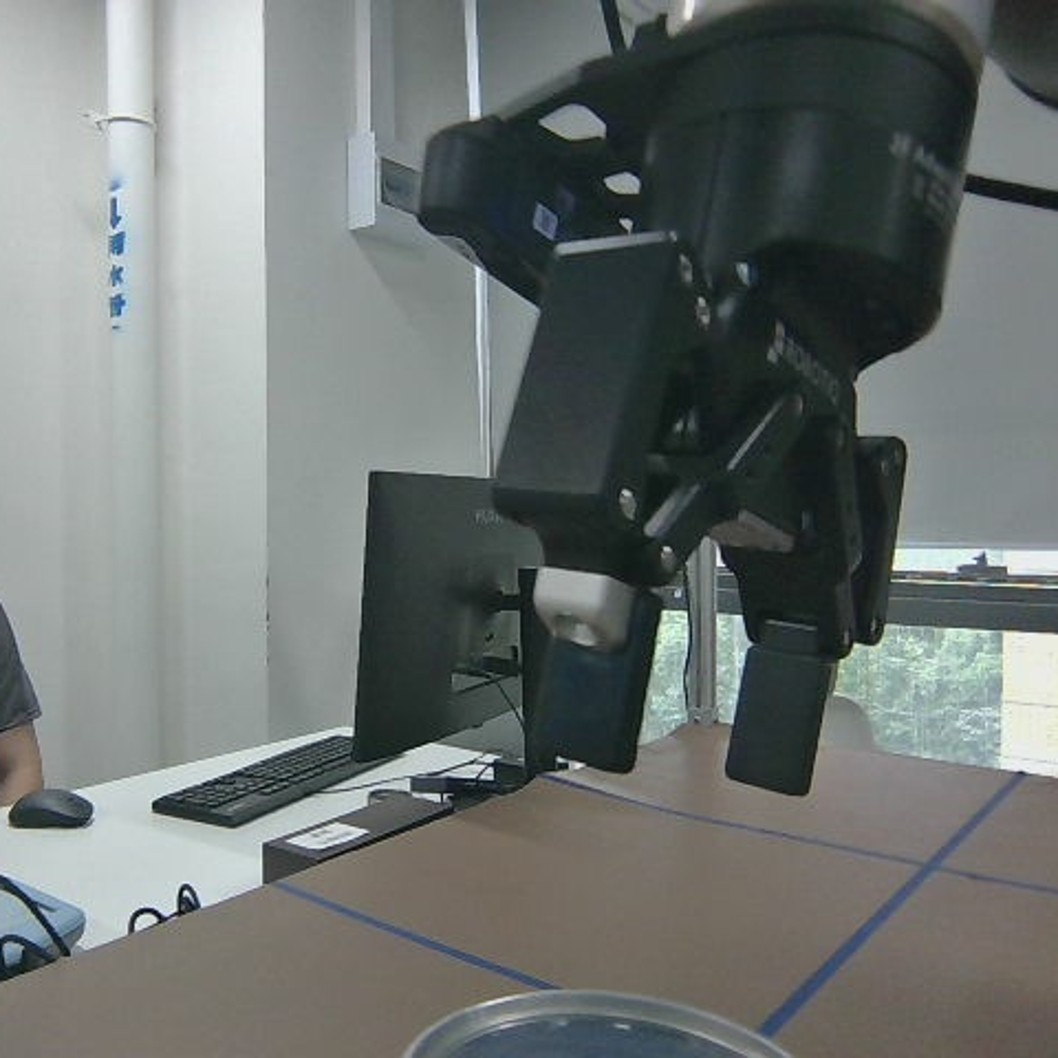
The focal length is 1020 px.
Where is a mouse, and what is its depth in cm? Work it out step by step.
Location: (49, 805)
Edge pixels: (12, 807), (93, 807)
Size in the image = 93 − 12 = 81 px
True size ≈ 10.0 cm
Depth = focal length × true size / size in the image = 1020 × 10.0 / 81 = 125.9 cm
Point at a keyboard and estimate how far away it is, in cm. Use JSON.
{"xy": [230, 799], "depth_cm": 136.4}
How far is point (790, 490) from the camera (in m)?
0.270
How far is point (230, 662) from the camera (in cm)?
254.3
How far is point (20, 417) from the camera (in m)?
2.639
